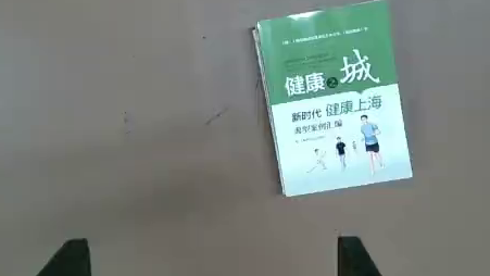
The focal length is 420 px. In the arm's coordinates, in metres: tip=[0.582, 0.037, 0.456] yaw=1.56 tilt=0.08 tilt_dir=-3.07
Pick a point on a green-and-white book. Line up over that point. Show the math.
Green-and-white book: at (336, 96)
Spot straight below the gripper: (238, 117)
Offset right in the image ≈ 0.132 m
Offset up in the image ≈ 0.030 m
Image right, in the arm's axes = (cos(yaw), sin(yaw)) = (cos(1.56), sin(1.56)) = (0.011, 1.000)
Image up, in the arm's axes = (-sin(yaw), cos(yaw)) = (-1.000, 0.011)
Move = offset right * image right + offset up * image up = 0.132 * (0.011, 1.000) + 0.030 * (-1.000, 0.011) = (-0.029, 0.132) m
Goal = tip + move = (0.582, 0.037) + (-0.029, 0.132) = (0.553, 0.169) m
Length of the move = sqrt((-0.029)^2 + 0.132^2) = 0.135 m
Already lined up (within 0.02 m)? 0.135 >= 0.02, so no
